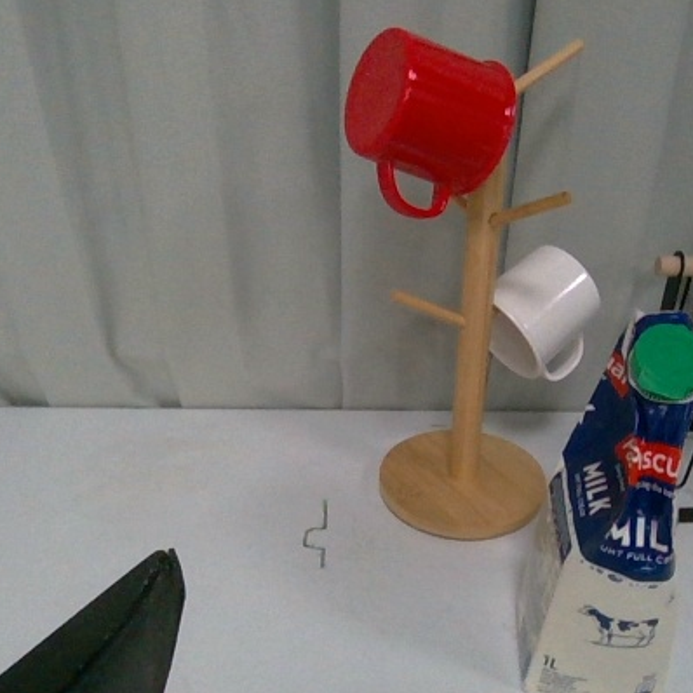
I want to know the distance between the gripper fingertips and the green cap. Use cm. 20.9 cm
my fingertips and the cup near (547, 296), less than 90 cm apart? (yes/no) yes
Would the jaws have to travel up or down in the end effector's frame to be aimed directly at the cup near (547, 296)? down
